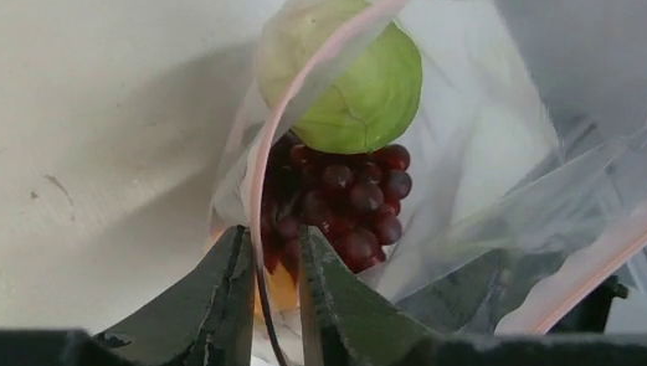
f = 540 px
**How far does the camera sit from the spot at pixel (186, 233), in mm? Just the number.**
405

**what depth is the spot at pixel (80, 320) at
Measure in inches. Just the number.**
14.1

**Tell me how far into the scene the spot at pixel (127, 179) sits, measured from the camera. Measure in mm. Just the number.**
385

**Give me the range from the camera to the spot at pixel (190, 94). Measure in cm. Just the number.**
41.7

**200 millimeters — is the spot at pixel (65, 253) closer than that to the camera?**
No

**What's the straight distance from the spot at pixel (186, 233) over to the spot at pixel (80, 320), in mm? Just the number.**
96

